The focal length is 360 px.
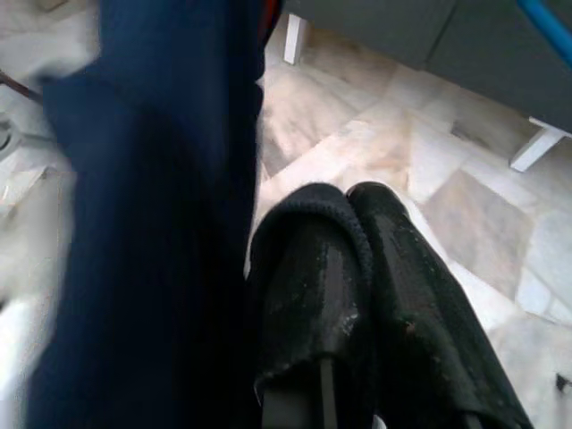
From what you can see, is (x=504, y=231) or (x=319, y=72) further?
(x=319, y=72)

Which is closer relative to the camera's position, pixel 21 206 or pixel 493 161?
pixel 21 206

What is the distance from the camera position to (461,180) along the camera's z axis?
0.986 meters

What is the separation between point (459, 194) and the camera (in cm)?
96.3

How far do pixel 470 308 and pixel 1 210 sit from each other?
1004 millimetres

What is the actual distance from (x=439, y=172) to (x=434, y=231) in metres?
0.185

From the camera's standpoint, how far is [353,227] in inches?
2.56

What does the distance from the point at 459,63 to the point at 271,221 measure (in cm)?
91.3

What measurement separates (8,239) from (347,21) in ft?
2.977

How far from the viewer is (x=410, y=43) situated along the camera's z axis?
83.7 cm

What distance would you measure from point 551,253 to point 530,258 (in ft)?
0.211

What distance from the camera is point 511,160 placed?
1.029 m

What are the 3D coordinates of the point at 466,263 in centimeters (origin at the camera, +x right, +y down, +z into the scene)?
(43.3, 12.7, 87.1)

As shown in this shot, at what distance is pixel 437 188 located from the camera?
3.162ft

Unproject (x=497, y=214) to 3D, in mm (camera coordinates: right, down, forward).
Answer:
(549, 12, 945)

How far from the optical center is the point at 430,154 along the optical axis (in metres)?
1.016

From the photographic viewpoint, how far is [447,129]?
1.070 meters

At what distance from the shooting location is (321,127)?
101.9 cm

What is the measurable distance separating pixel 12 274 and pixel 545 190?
4.316ft

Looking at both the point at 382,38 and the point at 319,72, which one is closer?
the point at 382,38

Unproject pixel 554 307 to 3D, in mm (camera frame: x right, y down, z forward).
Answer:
(622, 225, 843)
